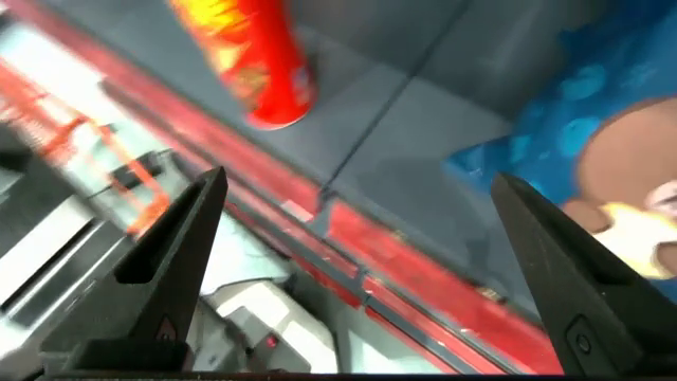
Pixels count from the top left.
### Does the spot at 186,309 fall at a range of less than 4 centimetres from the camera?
No

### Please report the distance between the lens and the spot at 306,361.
92.4 centimetres

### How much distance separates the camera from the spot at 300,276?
116.5 centimetres

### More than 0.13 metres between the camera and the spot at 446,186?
Yes

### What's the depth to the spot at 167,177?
139.0 centimetres

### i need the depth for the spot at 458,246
24.7 centimetres

